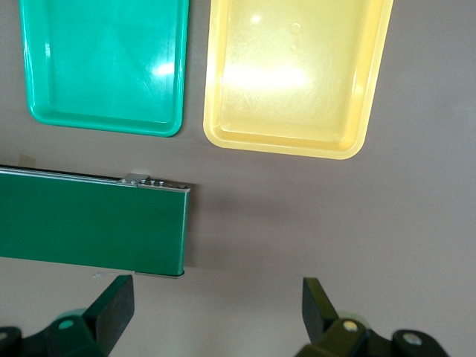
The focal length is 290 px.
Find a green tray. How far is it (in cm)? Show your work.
Location: (105, 59)
Edge pixels: (25, 68), (184, 68)
Apparent span = 184 − 25 = 159 px
True span ≈ 25.0 cm
Depth = focal length × true span ÷ apparent span = 290 × 25.0 ÷ 159 = 45.6 cm
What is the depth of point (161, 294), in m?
0.583
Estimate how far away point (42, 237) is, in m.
0.473
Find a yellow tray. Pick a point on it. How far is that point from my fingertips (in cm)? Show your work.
Where the fingertips would meet: at (221, 284), depth ≈ 16.4 cm
Yellow tray: at (293, 67), depth ≈ 46.8 cm
Ahead = object depth − fingertip depth = 46.8 − 16.4 = 30.4 cm
Right of the fingertips ≈ 9.8 cm
Down from the fingertips ≈ -24.3 cm
Straight-line distance = √(ahead² + right² + down²) = √(30.4² + 9.8² + (-24.3)²) = 40.1 cm
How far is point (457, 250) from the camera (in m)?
0.549
